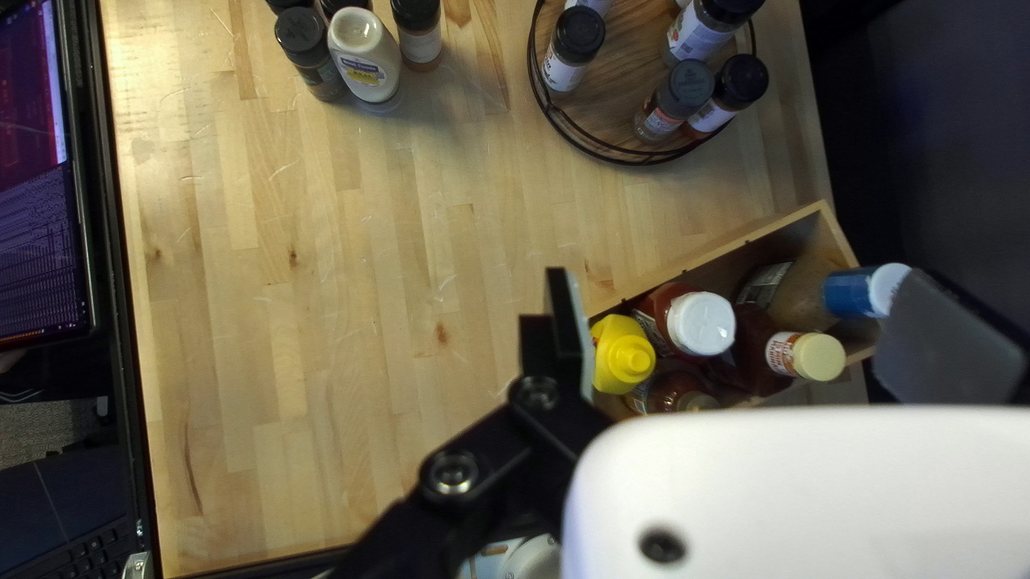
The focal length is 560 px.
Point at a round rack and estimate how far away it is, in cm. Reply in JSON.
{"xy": [588, 113], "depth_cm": 59.7}
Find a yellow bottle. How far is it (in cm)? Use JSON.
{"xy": [624, 353], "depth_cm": 45.9}
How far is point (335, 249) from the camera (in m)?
0.591
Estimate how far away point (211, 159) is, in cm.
58.6
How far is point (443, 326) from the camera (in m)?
0.596
